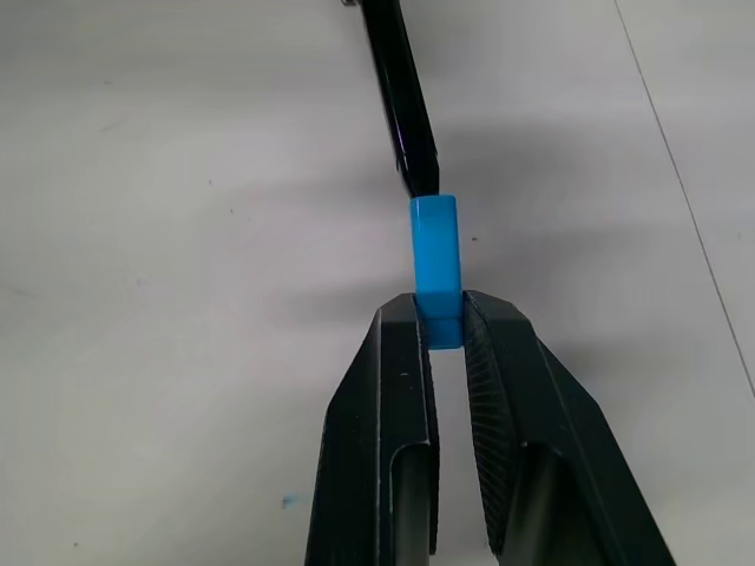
[request] Along its longest axis, how long is the cap?
[reply] 0.033 m.
